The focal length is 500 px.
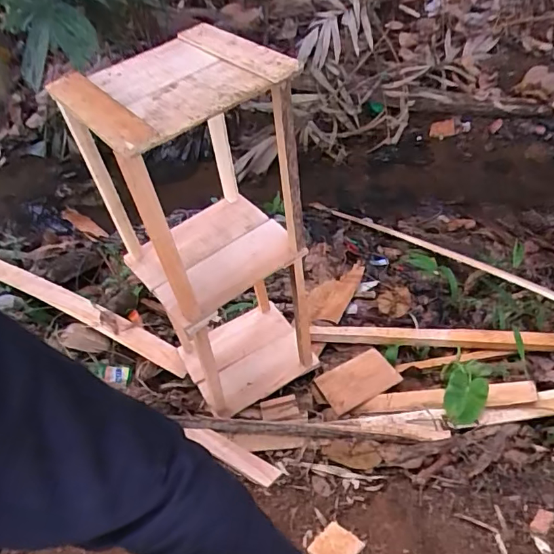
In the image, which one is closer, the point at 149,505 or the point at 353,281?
the point at 149,505

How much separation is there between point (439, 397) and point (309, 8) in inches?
68.61

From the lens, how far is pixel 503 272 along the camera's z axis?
3.852 ft

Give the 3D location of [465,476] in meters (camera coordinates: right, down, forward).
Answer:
(0.294, 0.311, 0.773)

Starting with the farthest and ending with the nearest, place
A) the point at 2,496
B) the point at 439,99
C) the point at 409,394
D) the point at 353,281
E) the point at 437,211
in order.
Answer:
the point at 439,99, the point at 437,211, the point at 353,281, the point at 409,394, the point at 2,496

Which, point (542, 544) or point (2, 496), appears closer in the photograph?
point (2, 496)

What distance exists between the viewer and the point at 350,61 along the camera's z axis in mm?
2125

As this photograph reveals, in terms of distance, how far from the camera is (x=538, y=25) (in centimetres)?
198.5

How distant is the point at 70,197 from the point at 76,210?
0.524 feet

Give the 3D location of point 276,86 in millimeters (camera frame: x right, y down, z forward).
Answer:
(0, -230, 601)

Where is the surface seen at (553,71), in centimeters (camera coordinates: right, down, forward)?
(111.9, -83.3, 200.4)

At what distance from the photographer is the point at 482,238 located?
1.405 m

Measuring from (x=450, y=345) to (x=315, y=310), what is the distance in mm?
318

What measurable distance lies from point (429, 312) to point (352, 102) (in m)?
1.122

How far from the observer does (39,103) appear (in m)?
2.399

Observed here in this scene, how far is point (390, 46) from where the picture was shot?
207.1cm

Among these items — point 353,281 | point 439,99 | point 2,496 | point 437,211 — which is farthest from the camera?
point 439,99

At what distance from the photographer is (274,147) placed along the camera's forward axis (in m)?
1.834

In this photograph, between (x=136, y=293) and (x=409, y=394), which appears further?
(x=136, y=293)

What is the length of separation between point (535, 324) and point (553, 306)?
2.48 inches

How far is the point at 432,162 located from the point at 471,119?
25.1cm

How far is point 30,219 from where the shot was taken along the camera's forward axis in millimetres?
1969

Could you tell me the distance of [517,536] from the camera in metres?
0.663
